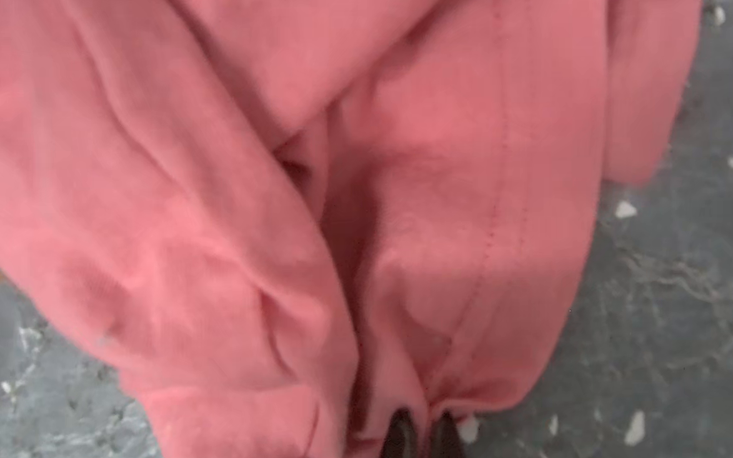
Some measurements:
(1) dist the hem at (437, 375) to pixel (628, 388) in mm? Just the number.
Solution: 43
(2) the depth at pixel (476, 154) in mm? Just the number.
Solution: 85
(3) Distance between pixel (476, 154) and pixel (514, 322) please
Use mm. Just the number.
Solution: 35
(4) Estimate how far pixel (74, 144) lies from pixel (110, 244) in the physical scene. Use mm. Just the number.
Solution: 18
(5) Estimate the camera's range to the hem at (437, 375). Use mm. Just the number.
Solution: 93
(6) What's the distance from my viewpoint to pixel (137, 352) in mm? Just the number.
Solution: 89
